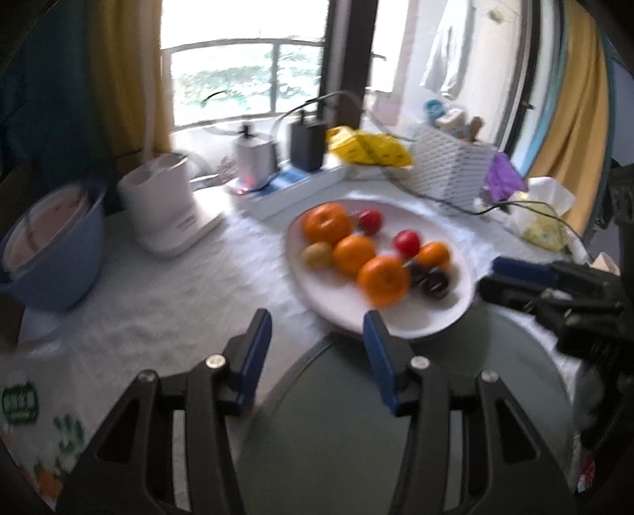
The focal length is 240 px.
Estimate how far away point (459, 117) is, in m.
0.25
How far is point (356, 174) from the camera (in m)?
0.36
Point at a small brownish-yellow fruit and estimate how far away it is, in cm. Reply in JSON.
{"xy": [317, 254], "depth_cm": 20.5}
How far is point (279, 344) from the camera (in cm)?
17.0
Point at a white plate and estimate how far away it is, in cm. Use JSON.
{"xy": [331, 294], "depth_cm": 19.8}
